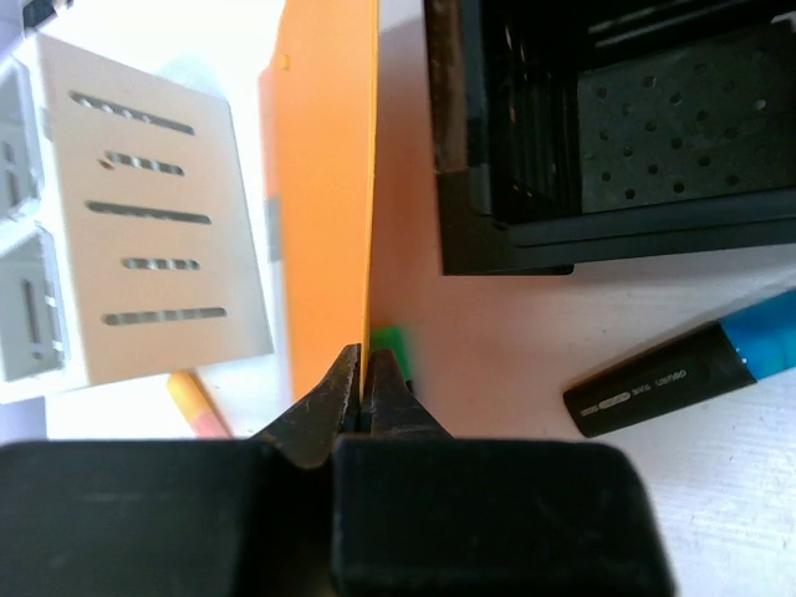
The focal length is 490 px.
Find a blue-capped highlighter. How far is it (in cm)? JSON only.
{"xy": [741, 348], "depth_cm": 18.6}
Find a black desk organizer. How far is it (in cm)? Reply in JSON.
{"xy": [617, 129], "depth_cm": 20.7}
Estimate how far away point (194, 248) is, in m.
0.310
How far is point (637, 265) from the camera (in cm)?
21.9
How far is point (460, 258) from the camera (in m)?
0.126
